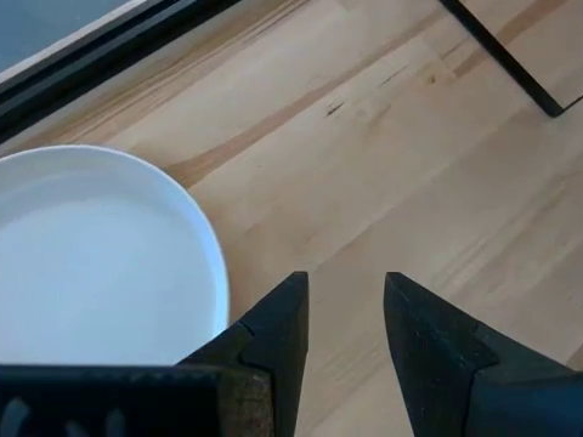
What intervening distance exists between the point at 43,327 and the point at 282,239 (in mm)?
145

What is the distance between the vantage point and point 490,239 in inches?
9.48

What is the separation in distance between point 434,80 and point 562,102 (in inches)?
3.65

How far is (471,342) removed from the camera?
64mm

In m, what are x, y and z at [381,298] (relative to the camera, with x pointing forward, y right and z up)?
(0.233, 0.055, -0.048)

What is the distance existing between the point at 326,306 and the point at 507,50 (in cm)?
22.4

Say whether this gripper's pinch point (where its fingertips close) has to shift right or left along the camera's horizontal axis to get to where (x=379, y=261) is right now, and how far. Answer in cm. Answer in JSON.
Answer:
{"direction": "right", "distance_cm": 3.7}

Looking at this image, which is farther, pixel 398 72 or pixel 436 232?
pixel 398 72

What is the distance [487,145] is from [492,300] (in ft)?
0.34

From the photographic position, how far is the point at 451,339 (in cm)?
6.6

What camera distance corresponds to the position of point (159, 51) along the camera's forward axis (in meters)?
0.28

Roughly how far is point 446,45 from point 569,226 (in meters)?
0.15

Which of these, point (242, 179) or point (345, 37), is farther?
point (345, 37)

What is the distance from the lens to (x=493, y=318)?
0.23 metres

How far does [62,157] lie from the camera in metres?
0.24

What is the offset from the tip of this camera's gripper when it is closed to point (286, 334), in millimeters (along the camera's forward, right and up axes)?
(-39, -18, -1)

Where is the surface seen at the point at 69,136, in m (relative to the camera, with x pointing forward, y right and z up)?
(0.261, -0.142, 0.053)

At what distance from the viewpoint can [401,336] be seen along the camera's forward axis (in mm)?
88

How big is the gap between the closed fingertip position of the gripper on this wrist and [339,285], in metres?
0.13

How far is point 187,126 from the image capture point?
26.2 centimetres

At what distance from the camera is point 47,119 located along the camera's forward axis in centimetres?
26.3

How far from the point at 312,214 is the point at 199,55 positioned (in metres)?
0.14

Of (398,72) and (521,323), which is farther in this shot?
(398,72)

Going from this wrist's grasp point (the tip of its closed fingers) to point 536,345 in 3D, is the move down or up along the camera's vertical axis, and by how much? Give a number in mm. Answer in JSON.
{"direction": "down", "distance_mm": 56}

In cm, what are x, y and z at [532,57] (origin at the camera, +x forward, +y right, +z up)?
(27.2, 17.4, 11.6)
